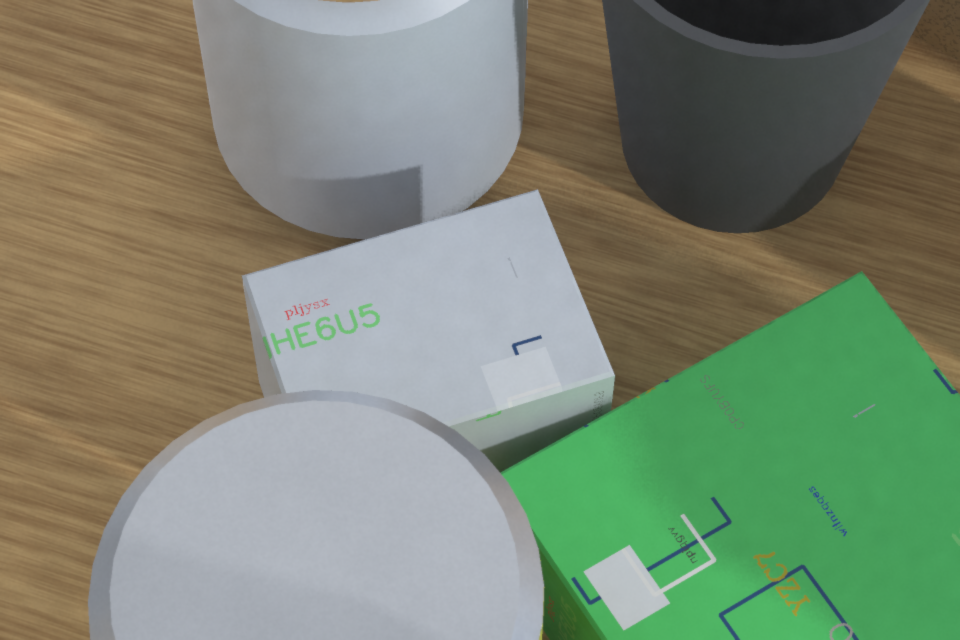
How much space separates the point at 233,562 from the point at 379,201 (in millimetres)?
152

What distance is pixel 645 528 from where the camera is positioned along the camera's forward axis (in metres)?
0.478

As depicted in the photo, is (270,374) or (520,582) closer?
(520,582)

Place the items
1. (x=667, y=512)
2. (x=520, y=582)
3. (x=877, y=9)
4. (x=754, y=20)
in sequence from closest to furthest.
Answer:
(x=520, y=582) < (x=667, y=512) < (x=877, y=9) < (x=754, y=20)

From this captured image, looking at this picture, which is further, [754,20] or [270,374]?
[754,20]

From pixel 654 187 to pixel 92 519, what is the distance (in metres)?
0.144

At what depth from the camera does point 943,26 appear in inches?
22.48

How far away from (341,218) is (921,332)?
130mm

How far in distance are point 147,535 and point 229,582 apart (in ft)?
0.052

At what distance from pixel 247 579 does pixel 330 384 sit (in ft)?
0.298

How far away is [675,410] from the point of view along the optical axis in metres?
0.491

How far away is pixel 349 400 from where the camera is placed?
0.412 meters

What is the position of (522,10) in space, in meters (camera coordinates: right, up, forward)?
(0.009, 0.065, 0.515)

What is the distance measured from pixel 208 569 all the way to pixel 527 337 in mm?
111

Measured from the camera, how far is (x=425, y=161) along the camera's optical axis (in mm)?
523

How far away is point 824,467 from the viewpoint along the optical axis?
48.5 cm

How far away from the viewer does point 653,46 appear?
0.490 metres

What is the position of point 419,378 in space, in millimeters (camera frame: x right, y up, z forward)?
(-12, -11, 482)

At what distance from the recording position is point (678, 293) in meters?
0.547

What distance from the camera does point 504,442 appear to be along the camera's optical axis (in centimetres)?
49.3

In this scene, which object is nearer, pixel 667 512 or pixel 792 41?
pixel 667 512

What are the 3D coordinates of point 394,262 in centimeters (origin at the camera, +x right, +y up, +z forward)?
(-1.7, 1.2, 49.4)

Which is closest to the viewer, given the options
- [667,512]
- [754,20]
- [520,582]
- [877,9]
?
[520,582]
